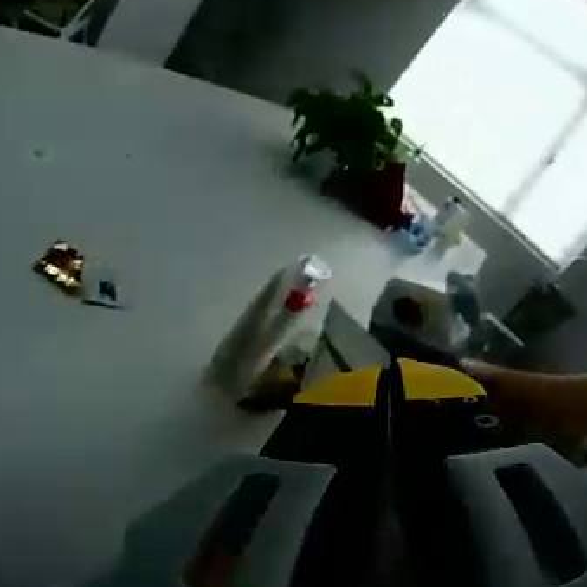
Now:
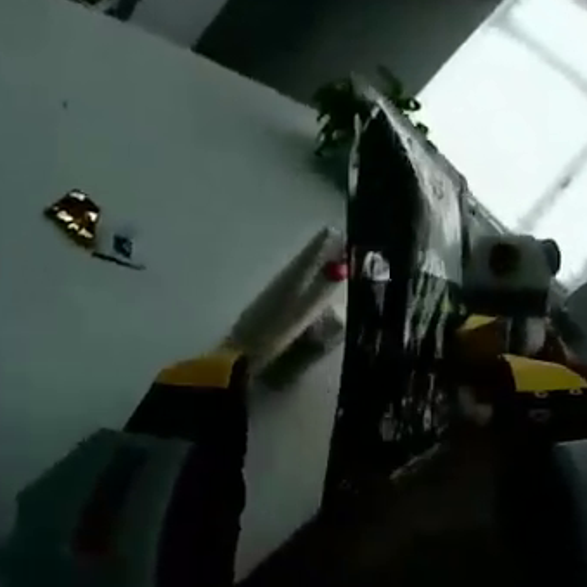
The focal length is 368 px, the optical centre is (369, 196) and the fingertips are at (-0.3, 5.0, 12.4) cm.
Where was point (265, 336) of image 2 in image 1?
[243, 364]
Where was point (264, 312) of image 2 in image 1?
[238, 342]
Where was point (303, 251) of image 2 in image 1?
[271, 281]
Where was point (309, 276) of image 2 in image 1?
[275, 306]
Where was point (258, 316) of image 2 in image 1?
[234, 345]
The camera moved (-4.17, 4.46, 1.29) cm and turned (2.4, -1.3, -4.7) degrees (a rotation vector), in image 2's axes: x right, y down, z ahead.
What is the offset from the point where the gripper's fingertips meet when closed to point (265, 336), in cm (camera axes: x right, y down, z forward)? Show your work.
In image 1: (243, 364)
Lens distortion: too large to triangulate
Estimated depth ≈ 33.4 cm
Right of the camera ≈ -10.2 cm
Down from the camera ≈ 13.8 cm
From the fingertips = (right, down, depth) − fingertips = (-10.2, 13.8, 33.4) − (-0.3, 5.0, 12.4) = (-9.9, 8.8, 21.0) cm
Would closing now pinch that exact spot? no
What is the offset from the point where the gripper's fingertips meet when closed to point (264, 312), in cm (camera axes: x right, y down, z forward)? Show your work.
In image 1: (238, 342)
Lens distortion: too large to triangulate
Estimated depth ≈ 31.5 cm
Right of the camera ≈ -9.7 cm
Down from the camera ≈ 10.6 cm
From the fingertips = (right, down, depth) − fingertips = (-9.7, 10.6, 31.5) − (-0.3, 5.0, 12.4) = (-9.4, 5.6, 19.1) cm
Would closing now pinch that exact spot? no
